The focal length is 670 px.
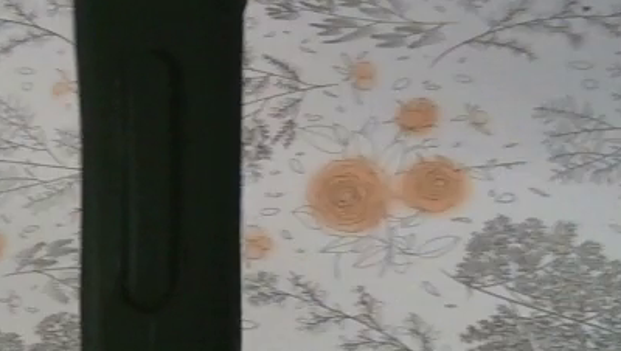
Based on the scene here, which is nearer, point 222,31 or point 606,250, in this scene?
point 222,31

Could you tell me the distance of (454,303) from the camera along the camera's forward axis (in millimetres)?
319

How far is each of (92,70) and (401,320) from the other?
0.943 ft

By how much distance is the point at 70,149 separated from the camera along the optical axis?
1.181 ft

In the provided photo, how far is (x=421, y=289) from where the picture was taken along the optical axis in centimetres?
32.1

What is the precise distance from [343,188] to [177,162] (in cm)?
29.7

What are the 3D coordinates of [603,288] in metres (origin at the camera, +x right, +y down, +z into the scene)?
(0.126, 0.050, 0.318)

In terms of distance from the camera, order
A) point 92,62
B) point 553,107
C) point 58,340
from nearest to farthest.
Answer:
point 92,62, point 58,340, point 553,107

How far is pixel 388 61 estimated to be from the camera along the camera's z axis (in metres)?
0.367

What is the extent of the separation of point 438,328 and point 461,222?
0.052 meters

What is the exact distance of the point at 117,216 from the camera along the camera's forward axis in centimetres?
4.5

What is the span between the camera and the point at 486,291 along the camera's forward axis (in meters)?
0.320

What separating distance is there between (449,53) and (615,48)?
0.079 metres

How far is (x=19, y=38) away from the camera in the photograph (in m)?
0.391

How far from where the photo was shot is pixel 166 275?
46 millimetres

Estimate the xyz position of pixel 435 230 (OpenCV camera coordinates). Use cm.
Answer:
(5.7, 2.6, 33.2)

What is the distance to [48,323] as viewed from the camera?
324 mm

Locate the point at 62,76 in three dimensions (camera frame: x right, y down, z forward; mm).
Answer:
(-147, -59, 378)

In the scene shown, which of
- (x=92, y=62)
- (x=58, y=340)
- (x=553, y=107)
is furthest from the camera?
(x=553, y=107)

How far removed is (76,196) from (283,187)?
113 millimetres

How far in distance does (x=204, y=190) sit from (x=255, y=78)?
0.327 meters

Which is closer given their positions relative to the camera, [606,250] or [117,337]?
[117,337]

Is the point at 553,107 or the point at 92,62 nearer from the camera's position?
the point at 92,62
